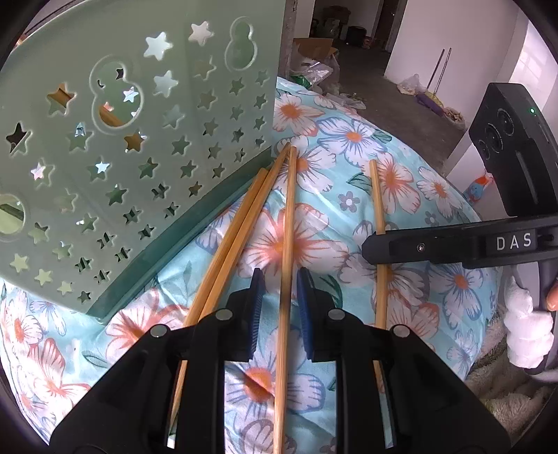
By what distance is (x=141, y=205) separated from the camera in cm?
8.8

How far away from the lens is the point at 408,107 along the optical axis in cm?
152.0

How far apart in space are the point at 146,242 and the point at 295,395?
0.119 metres

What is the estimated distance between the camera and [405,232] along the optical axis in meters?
0.114

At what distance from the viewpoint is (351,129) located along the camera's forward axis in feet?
0.653

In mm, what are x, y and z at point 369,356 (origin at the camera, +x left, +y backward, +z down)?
(-28, -55, 43)

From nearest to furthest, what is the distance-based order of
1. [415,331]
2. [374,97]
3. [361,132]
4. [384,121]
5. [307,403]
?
1. [307,403]
2. [415,331]
3. [361,132]
4. [384,121]
5. [374,97]

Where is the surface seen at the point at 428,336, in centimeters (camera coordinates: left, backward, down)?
(-10.2, -10.5, 7.9)

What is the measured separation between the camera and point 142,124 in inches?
2.51

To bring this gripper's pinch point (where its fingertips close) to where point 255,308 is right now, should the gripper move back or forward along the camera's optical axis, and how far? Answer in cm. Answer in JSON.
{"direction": "back", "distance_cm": 4.1}

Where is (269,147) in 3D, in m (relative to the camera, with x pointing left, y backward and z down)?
(0.008, -0.156, -0.057)

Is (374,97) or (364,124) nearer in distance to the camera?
(364,124)

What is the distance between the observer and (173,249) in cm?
12.4

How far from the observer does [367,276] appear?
0.426 ft

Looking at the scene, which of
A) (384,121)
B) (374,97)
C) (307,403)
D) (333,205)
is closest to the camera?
(307,403)

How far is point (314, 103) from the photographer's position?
21.9 cm

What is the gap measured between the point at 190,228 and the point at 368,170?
15.6cm

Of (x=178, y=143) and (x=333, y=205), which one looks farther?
(x=333, y=205)

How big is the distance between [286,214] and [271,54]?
102 millimetres

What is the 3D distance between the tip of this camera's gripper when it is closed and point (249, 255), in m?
0.024

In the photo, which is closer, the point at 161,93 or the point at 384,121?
the point at 161,93

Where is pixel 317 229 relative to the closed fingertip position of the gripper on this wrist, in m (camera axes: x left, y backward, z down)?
(-0.026, -0.015, -0.030)

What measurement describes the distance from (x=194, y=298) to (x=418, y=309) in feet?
0.480

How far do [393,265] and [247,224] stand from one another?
0.348 feet

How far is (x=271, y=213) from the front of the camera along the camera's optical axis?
148mm

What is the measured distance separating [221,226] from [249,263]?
0.031 metres

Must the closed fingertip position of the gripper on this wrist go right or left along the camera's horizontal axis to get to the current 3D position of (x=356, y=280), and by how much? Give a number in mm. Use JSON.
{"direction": "right", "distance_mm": 49}
